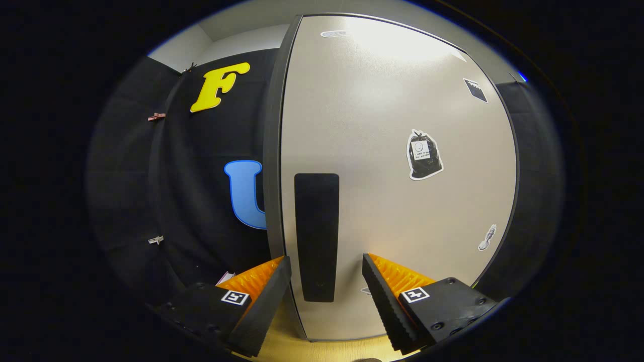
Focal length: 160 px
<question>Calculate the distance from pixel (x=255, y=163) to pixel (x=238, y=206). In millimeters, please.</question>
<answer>185</answer>
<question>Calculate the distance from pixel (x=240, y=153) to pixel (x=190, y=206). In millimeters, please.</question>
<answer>331</answer>
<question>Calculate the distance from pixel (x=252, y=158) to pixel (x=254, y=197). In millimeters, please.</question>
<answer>157</answer>
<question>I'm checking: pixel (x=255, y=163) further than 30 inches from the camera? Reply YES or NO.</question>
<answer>NO</answer>
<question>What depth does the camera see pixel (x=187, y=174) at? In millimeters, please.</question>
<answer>481</answer>
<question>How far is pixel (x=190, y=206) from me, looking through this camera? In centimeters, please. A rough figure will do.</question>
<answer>49</answer>
